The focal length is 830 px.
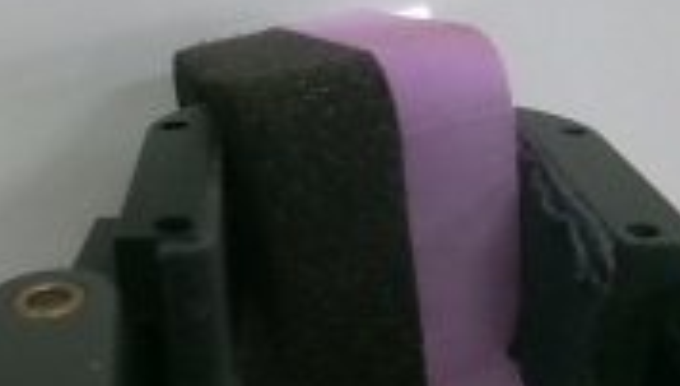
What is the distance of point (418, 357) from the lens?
10.0 centimetres

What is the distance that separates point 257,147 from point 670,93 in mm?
110

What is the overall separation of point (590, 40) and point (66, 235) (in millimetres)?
101

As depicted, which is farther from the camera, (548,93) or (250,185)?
(548,93)

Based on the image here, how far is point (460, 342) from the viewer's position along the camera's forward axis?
0.334 feet

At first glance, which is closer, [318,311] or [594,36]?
[318,311]

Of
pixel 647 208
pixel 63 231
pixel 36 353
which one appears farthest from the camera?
pixel 63 231

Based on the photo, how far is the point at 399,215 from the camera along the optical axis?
97 millimetres

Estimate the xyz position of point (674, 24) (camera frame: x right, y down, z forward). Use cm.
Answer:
(6.6, -3.3, 16.8)

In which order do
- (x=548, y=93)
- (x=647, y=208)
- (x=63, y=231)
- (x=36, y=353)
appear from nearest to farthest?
(x=36, y=353), (x=647, y=208), (x=63, y=231), (x=548, y=93)

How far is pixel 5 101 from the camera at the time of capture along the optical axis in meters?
0.116

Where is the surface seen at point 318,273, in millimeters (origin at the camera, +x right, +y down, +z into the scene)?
(-2, 9, 95)

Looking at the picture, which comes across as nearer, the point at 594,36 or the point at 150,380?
the point at 150,380

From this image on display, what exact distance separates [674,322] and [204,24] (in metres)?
0.079

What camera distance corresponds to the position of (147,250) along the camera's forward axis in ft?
0.261

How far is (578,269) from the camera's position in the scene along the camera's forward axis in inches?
3.49

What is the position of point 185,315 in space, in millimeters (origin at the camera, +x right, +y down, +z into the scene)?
(-15, 12, 79)

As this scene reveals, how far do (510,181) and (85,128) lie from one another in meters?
0.062

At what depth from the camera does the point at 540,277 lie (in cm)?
9.8

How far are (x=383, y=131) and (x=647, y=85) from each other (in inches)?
3.64

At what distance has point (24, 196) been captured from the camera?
119 mm

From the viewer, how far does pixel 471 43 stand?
100 mm

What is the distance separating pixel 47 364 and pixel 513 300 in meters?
0.059
